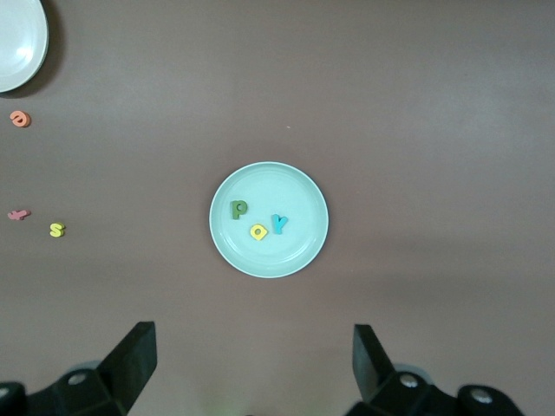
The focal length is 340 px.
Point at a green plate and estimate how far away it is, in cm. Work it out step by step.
Position in the image: (299, 251)
Endpoints: (209, 219), (328, 219)
Size in pixels = 328 - 209 = 119 px
Real size ≈ 19.9 cm
Distance = focal length · real size / size in pixels = 340 · 19.9 / 119 = 56.9 cm
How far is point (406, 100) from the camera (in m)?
0.55
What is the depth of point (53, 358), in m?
0.64
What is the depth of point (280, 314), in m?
0.62
